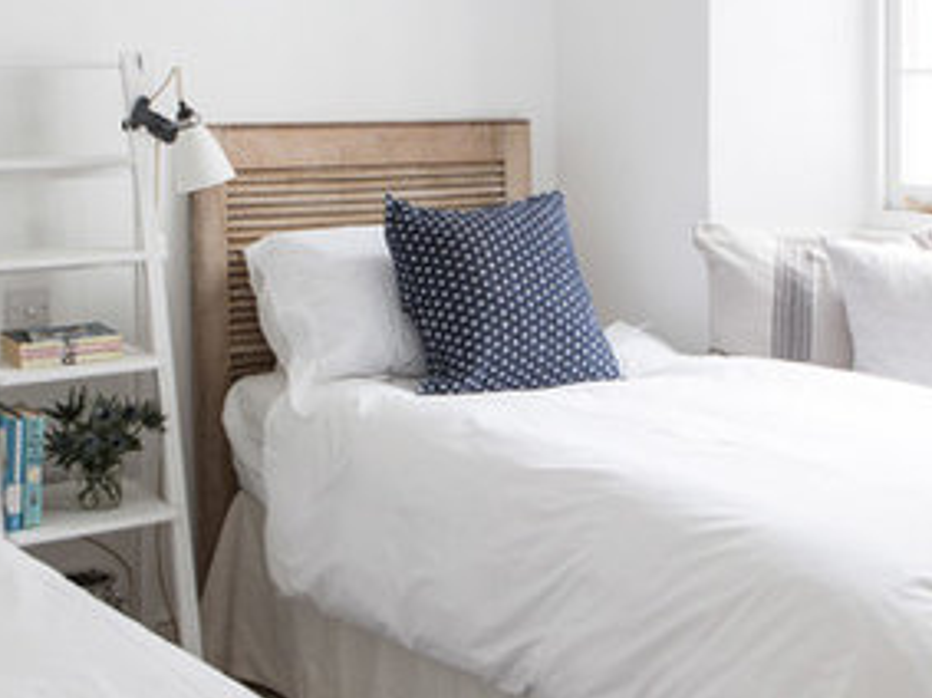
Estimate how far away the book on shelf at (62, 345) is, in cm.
312.1
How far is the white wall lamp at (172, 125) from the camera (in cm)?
320.5
